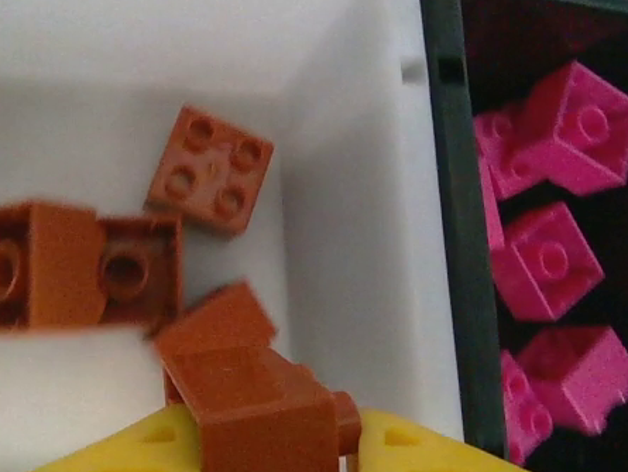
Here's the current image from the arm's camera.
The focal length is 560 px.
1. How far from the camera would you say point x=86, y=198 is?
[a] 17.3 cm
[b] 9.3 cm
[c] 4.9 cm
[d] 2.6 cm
[a] 17.3 cm
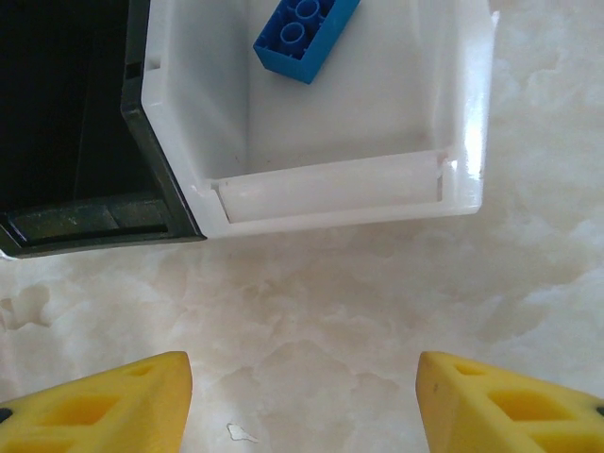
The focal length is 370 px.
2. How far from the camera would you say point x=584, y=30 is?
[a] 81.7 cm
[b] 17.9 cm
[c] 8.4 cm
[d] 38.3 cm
[b] 17.9 cm
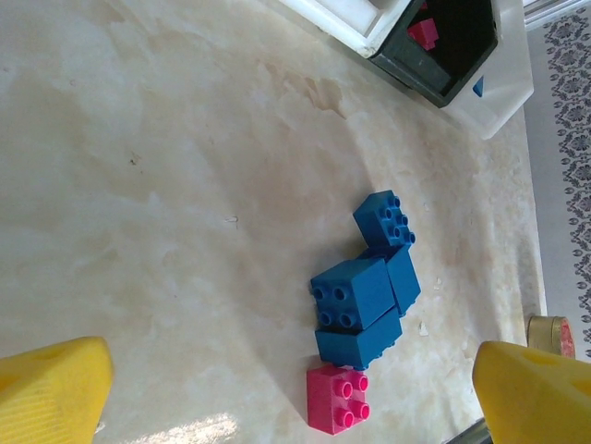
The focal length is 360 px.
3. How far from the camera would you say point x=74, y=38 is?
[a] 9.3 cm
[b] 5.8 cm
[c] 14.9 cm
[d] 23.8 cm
[c] 14.9 cm
